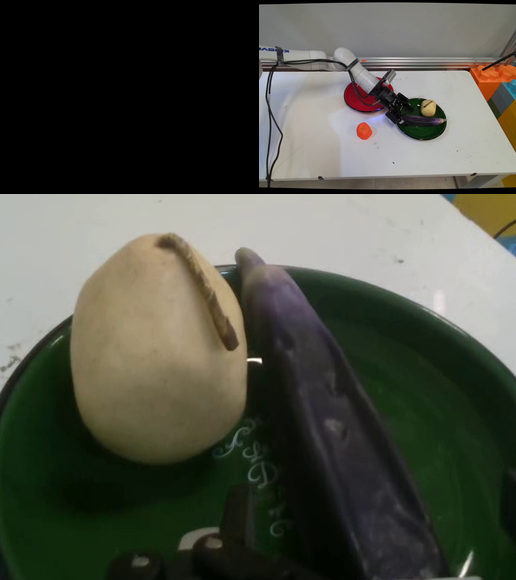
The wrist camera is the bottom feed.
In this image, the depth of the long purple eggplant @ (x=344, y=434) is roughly 21.1 cm.
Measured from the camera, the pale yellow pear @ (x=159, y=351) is 18.7 cm away.
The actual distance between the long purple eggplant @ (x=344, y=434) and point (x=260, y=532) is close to 5.1 cm.
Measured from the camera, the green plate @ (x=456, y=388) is 26.6 cm away.
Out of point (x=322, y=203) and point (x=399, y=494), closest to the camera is point (x=399, y=494).
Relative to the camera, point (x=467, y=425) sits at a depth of 25.6 cm.
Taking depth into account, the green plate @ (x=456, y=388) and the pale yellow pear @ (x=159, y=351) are 15.0 cm apart.
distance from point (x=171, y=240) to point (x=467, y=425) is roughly 15.6 cm
